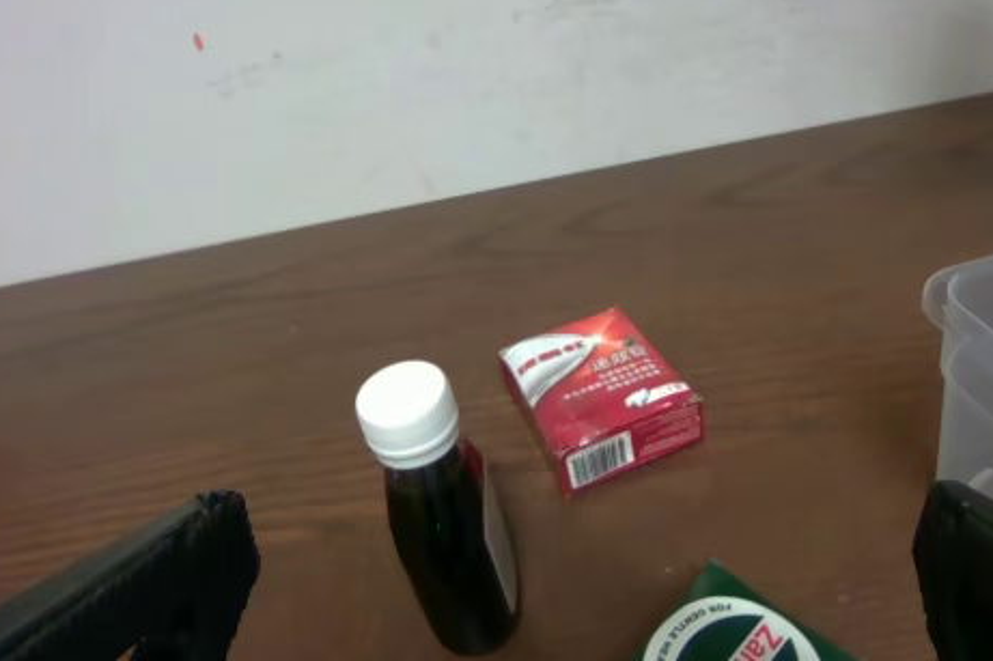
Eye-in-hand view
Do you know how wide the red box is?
67 mm
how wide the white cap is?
30 mm
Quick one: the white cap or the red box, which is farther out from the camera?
The red box
